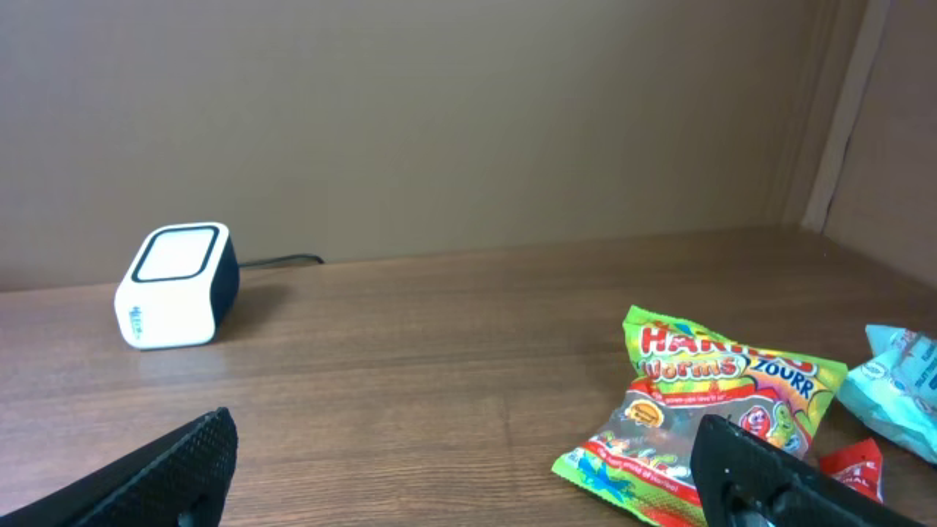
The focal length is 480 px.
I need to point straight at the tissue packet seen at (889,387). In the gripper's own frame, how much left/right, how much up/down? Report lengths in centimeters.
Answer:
27.6 cm right and 13.0 cm down
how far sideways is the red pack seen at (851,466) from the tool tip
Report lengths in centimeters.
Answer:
23.2 cm right
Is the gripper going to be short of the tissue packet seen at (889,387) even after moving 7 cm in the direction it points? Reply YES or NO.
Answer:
YES
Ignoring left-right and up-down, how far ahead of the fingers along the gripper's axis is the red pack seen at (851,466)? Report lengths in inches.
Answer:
5.4 in
